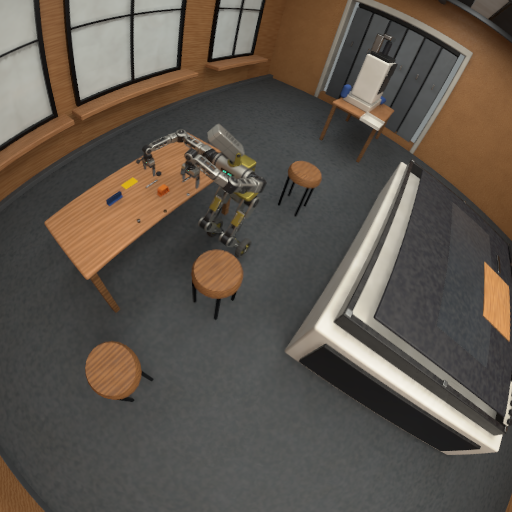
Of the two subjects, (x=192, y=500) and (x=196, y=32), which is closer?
(x=192, y=500)

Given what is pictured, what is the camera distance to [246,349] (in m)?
2.148

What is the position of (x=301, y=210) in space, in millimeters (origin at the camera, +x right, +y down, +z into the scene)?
(553, -553, 3171)

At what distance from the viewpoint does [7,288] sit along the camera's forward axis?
187.8 centimetres

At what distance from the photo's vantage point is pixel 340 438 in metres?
1.826

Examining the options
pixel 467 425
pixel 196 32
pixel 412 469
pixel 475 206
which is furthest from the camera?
pixel 475 206

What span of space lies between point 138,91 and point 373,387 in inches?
168.30

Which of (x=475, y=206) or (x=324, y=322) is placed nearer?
(x=324, y=322)

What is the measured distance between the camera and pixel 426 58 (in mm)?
3452

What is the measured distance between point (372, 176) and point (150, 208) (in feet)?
11.747

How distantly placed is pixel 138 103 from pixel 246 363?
403.9cm

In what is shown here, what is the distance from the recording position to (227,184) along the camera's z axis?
1.462m

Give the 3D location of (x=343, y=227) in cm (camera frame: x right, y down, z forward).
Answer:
(108.2, -35.3, 316.2)

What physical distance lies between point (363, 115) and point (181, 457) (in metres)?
4.697

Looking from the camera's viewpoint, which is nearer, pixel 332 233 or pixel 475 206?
pixel 332 233

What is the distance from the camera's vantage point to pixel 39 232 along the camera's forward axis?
229.7 cm

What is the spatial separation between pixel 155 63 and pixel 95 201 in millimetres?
2912

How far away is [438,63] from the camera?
336.5 cm

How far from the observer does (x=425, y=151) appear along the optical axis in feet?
15.648

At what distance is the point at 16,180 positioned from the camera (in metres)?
2.420

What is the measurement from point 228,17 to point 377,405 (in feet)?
19.660

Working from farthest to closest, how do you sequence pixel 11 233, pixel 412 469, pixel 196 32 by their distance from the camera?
1. pixel 196 32
2. pixel 11 233
3. pixel 412 469

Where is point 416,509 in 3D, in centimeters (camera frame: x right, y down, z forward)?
(158.3, 250.0, 140.8)
